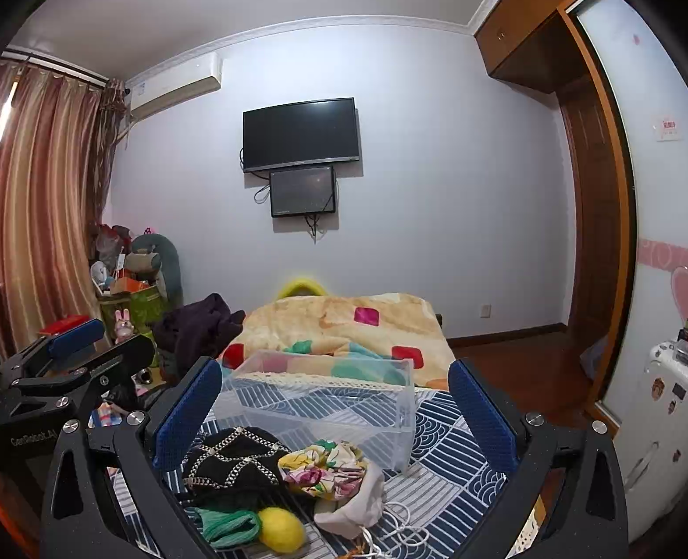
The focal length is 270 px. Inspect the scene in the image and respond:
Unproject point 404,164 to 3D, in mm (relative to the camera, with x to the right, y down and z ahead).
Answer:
(377, -715, 1556)

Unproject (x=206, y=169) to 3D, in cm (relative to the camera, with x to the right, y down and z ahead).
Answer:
(-92.4, -75.2, 156.2)

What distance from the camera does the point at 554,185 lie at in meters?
1.542

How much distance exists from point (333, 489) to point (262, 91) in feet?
6.609

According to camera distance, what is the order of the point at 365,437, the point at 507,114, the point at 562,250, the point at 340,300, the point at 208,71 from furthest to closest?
the point at 562,250, the point at 507,114, the point at 208,71, the point at 340,300, the point at 365,437

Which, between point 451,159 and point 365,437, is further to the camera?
point 451,159

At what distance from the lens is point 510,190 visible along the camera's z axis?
5.138 feet

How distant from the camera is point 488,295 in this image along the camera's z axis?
172.0cm

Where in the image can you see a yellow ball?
[282, 535]

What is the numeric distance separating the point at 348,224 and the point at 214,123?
1.190m

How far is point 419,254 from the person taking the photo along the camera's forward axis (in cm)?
166.7

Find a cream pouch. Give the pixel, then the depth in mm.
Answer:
(354, 504), 166 mm

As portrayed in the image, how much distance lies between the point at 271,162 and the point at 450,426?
1.604 m

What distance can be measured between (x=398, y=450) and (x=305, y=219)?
1525mm

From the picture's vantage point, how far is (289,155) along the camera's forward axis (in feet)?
4.876

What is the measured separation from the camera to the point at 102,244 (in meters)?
1.408

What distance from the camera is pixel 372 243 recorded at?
1656 millimetres

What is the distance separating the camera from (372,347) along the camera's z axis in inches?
27.68

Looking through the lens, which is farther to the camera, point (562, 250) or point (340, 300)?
point (562, 250)
